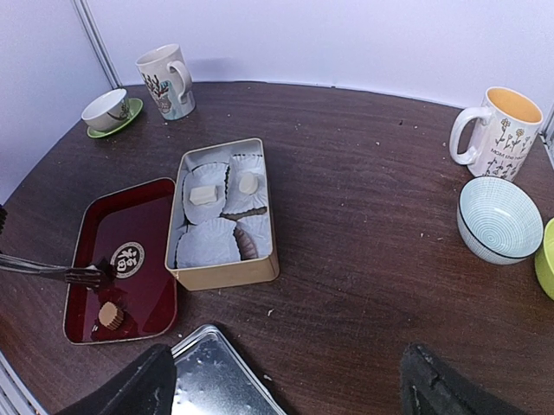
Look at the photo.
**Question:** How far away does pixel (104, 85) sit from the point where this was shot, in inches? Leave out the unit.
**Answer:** 30.5

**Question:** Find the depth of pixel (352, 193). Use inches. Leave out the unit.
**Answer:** 14.8

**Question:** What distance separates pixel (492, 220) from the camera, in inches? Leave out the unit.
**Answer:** 11.6

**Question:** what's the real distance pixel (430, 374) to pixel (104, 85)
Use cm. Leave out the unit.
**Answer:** 103.3

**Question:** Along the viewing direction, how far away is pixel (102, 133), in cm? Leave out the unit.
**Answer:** 55.6

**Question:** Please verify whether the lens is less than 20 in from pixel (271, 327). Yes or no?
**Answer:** Yes

